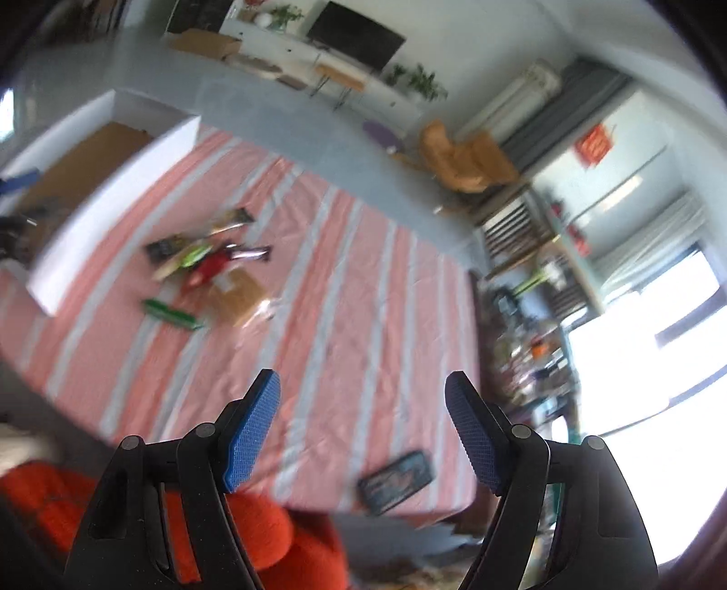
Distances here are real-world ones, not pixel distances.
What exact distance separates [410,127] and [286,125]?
1.401 meters

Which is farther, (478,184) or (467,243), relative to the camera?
(467,243)

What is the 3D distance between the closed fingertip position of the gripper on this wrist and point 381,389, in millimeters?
382

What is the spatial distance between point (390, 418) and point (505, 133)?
278.4 centimetres

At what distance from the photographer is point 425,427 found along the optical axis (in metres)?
0.498

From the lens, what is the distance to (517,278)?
6.669ft

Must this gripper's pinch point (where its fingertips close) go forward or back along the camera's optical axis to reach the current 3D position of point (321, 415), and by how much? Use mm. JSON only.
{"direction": "forward", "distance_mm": 278}

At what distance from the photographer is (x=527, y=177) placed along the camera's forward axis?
1.976m

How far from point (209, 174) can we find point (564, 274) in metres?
3.318

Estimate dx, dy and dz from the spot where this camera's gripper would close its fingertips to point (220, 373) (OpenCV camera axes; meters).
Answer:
(-0.198, 0.068, 0.225)

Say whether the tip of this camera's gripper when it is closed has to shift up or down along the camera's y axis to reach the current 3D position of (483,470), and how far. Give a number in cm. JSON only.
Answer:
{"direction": "down", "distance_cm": 1.7}

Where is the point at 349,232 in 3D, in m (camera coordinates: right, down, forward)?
(-0.023, -0.157, 0.636)

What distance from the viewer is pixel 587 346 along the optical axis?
2.207 meters

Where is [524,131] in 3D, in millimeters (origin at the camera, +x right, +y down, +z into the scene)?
(1552, -1594, 1948)

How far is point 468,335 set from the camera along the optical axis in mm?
709

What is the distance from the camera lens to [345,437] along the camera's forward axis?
408mm

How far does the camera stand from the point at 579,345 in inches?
89.79

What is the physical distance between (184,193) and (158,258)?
0.162 metres

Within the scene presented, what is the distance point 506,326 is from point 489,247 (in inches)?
62.12

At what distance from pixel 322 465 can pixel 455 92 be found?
308.6cm

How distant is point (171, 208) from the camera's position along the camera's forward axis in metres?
0.412

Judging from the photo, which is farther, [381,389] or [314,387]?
[381,389]

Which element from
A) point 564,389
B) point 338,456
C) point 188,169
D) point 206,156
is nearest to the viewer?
point 338,456

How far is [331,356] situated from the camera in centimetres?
46.6

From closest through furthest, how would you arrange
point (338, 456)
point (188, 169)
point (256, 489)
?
point (256, 489) → point (338, 456) → point (188, 169)

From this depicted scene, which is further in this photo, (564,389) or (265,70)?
(265,70)

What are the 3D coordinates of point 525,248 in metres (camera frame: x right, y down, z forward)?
(1.264, -0.398, 1.855)
